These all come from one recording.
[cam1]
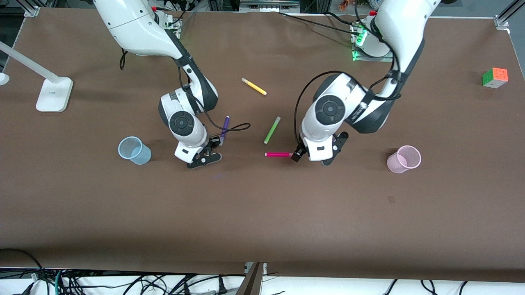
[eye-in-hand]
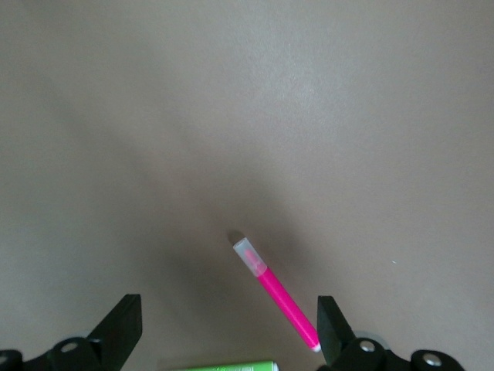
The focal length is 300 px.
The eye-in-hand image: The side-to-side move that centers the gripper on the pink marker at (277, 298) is 37 millimeters right.
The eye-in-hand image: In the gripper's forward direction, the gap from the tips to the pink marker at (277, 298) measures 119 millimeters.
